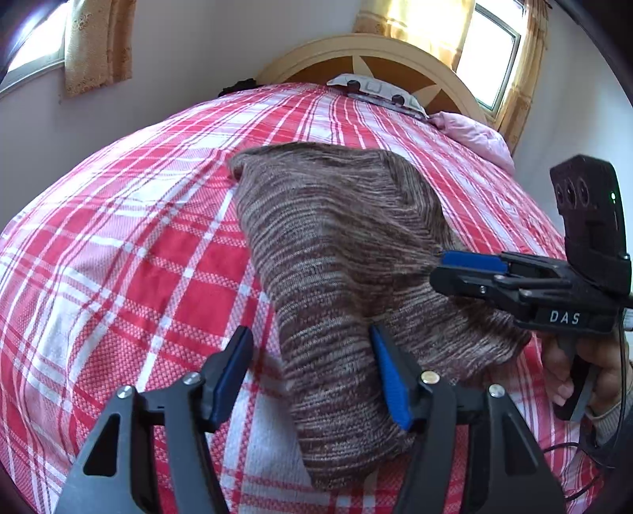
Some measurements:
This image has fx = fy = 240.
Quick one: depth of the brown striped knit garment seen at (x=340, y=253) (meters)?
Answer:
0.119
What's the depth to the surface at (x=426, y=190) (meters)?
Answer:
0.212
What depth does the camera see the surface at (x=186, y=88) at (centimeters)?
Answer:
122.1
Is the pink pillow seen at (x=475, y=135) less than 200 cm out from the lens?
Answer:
yep
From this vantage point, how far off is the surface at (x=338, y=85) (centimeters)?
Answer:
109.7
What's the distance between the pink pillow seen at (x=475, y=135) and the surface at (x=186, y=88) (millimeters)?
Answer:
1960
